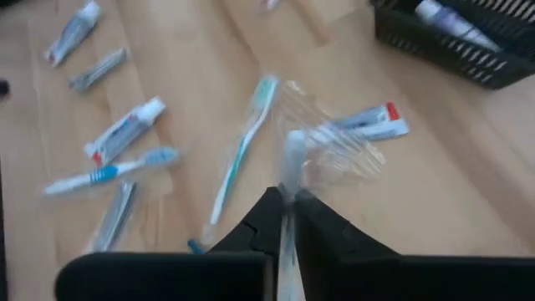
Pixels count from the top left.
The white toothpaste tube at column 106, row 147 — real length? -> It's about 10.2 centimeters long.
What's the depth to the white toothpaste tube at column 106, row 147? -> 29.9 centimeters from the camera.
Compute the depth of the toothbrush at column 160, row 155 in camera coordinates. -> About 27.7 centimeters.
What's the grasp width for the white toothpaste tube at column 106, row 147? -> Something like 2.7 centimeters.
